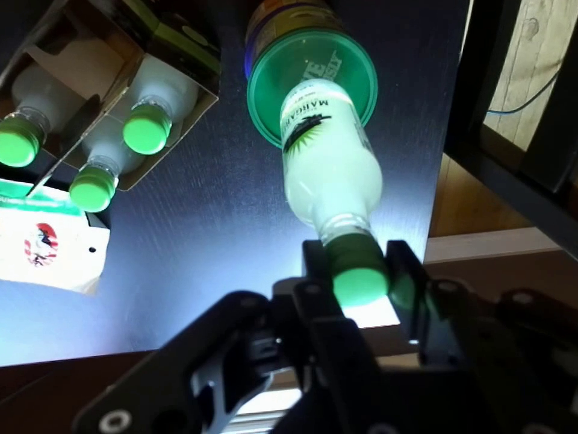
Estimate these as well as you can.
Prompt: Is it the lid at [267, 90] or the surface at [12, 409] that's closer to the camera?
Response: The lid at [267, 90]

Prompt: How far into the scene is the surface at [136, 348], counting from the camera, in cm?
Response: Roughly 63.1 cm

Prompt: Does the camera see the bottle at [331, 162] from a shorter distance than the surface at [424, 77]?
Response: Yes

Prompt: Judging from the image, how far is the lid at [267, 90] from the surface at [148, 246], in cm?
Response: Roughly 30.1 cm

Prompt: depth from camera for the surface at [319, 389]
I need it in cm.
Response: Roughly 8.8 cm

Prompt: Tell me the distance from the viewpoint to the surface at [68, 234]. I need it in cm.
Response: Roughly 48.9 cm

